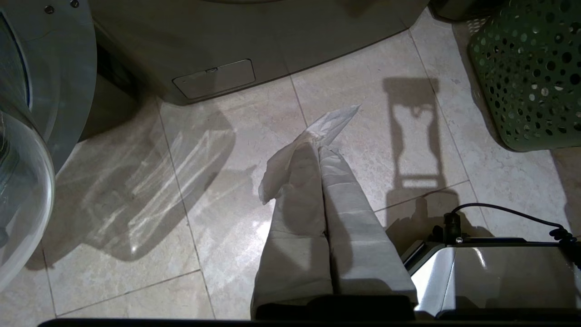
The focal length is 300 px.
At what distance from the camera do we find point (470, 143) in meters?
0.689

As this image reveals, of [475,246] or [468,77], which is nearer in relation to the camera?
[475,246]

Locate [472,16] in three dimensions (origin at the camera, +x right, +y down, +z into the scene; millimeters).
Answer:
(442, -367, 708)

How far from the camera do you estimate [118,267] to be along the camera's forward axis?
2.061 feet

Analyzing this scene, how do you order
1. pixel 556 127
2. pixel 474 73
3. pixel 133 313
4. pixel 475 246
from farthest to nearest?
pixel 474 73 → pixel 133 313 → pixel 556 127 → pixel 475 246

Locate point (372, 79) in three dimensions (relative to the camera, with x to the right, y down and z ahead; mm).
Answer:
(197, -212, 709)

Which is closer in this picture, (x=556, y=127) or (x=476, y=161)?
(x=556, y=127)

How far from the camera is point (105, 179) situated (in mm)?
656

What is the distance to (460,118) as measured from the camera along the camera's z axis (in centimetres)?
69.8

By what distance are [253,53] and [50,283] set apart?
642 mm

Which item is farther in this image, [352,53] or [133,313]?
[352,53]

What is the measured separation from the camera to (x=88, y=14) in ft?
0.834

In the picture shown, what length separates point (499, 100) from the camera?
0.641 metres

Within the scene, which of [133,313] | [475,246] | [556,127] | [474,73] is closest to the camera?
[475,246]

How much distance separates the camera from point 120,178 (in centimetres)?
65.7

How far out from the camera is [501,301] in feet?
1.403

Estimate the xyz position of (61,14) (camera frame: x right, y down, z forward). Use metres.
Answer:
(-0.190, -0.127, 0.241)

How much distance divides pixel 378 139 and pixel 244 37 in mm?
375

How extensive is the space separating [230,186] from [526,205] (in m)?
0.678

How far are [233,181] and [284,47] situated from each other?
0.305 m

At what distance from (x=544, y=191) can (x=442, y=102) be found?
31.0cm

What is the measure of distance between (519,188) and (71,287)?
101.8 cm

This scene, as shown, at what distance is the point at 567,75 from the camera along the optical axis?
0.475 metres
